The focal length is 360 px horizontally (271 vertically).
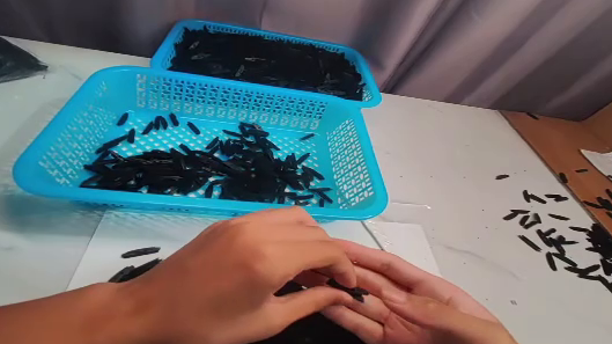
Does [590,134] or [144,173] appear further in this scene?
[590,134]

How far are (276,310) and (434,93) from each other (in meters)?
0.52

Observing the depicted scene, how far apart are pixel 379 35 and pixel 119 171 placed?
1.347 feet

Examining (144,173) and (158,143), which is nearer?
(144,173)

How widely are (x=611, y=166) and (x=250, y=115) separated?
560 millimetres

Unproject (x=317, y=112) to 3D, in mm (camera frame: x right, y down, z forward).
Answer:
(13, -95, 423)

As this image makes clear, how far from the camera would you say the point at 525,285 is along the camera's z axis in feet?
1.21

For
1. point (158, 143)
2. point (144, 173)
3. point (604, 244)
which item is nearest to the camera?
point (144, 173)

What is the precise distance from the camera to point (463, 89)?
58.1 centimetres

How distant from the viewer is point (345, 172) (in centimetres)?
37.4

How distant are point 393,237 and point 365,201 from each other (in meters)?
0.07

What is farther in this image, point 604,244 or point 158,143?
point 604,244

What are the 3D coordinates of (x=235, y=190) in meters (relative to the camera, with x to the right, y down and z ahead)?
(-0.067, 0.022, 0.347)

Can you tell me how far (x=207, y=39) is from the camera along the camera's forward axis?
0.46 m

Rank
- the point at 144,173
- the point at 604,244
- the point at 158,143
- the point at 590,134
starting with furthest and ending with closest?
1. the point at 590,134
2. the point at 604,244
3. the point at 158,143
4. the point at 144,173

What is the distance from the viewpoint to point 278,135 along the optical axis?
42.8 centimetres

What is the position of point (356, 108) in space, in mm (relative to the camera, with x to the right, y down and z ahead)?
(59, -99, 412)

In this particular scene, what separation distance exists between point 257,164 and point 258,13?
30.6 cm

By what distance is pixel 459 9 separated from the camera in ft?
1.46

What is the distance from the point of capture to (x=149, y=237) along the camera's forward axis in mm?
298

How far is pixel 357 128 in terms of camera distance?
1.262ft

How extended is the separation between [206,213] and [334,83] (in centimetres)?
26.3

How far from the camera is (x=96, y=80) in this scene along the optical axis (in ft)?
1.07
